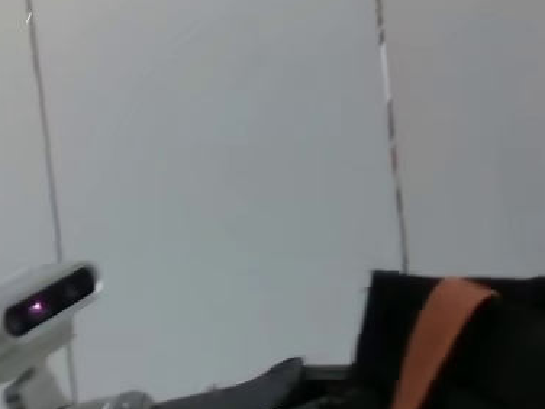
<question>What's the distance to the surface at column 199, row 90 from the camera position in inches? Number only.</question>
<answer>37.4</answer>
<question>Please report the distance between the lens and the surface at column 303, row 168. [inches] Number only.</question>
<answer>39.1</answer>
<question>How far does the camera sit from the surface at column 344, row 3 in inches? Number only.</question>
<answer>39.9</answer>
<question>What's the depth of the surface at column 389, row 22 in this frame in inches? Number only.</question>
<answer>40.4</answer>
<question>Camera-to-surface at column 170, row 187 range in inches? Number only.</question>
<answer>36.9</answer>
<question>camera to the surface at column 51, row 79 distance pls
[inches] Number only.</question>
<answer>35.3</answer>
